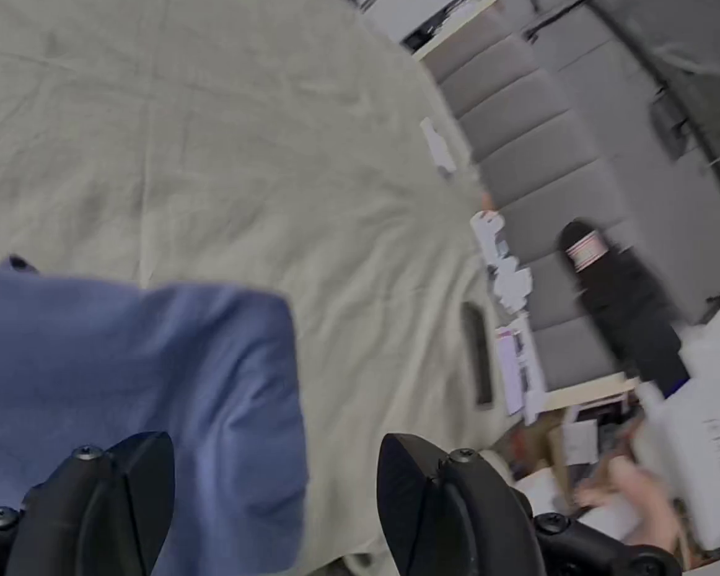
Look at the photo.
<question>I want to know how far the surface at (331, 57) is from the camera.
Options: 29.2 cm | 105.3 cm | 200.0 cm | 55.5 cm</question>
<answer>55.5 cm</answer>
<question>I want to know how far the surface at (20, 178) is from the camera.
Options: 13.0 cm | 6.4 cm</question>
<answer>13.0 cm</answer>
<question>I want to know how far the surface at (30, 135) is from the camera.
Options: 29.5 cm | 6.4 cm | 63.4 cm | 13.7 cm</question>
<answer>13.7 cm</answer>
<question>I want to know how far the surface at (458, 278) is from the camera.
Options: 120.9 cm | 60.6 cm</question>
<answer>60.6 cm</answer>
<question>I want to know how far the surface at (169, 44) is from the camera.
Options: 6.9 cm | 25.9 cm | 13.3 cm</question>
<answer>25.9 cm</answer>
